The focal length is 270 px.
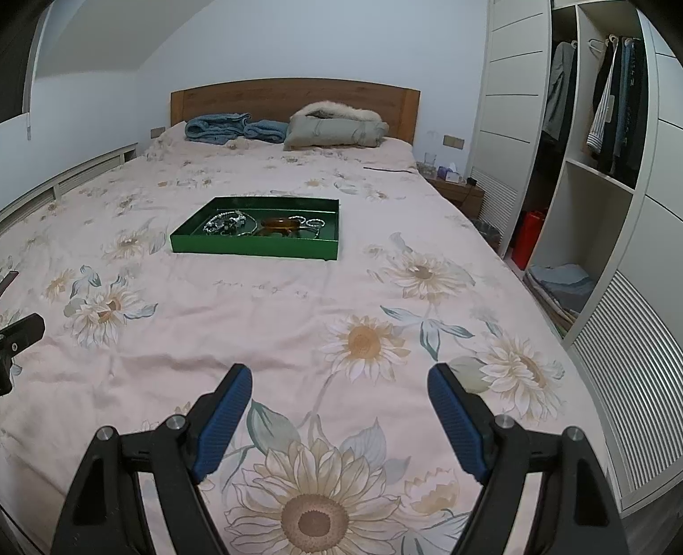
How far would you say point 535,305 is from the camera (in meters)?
0.413

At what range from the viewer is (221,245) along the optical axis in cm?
42.4

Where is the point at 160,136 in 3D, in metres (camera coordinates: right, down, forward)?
(-1.228, -0.983, 1.379)

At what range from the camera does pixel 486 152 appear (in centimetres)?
156.4

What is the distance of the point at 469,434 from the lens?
0.068 metres

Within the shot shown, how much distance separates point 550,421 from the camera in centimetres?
20.1

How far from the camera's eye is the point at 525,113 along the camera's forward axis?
1.058m

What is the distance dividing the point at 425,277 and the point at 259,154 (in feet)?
3.857

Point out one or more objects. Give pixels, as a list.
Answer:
- open wardrobe [602, 179]

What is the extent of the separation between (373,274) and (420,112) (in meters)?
1.785

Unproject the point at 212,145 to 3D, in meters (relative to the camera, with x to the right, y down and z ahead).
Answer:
(-0.771, -0.804, 1.383)

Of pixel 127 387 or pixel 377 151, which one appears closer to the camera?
pixel 127 387

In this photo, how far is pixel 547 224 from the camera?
1081 millimetres

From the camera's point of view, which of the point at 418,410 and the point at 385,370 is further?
the point at 385,370

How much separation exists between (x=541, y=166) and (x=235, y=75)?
2.074 meters

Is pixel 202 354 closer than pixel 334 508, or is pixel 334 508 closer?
pixel 334 508

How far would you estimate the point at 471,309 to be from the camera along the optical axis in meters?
0.354

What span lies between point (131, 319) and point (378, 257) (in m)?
0.387
